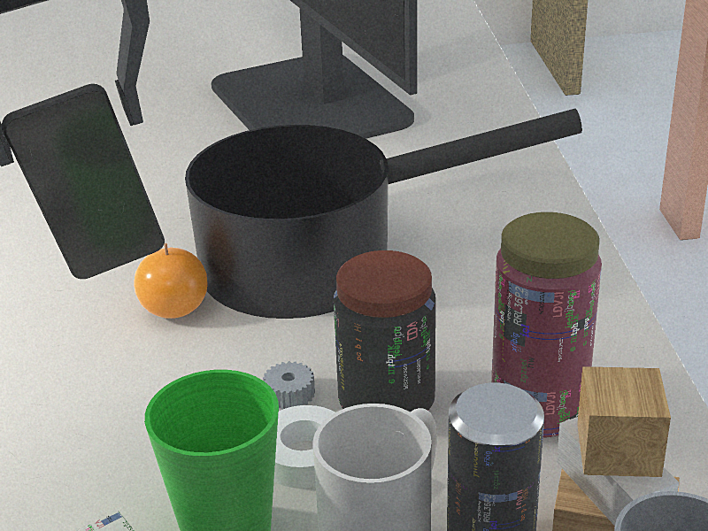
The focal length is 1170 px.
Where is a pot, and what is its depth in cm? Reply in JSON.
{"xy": [311, 185], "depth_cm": 107.7}
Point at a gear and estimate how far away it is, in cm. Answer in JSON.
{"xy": [291, 383], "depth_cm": 86.3}
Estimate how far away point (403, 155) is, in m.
0.988
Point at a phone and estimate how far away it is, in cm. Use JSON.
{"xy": [84, 180], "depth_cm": 76.6}
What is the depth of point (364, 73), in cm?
135.4
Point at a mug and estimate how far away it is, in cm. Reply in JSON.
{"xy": [374, 455], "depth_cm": 72.3}
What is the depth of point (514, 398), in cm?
65.6
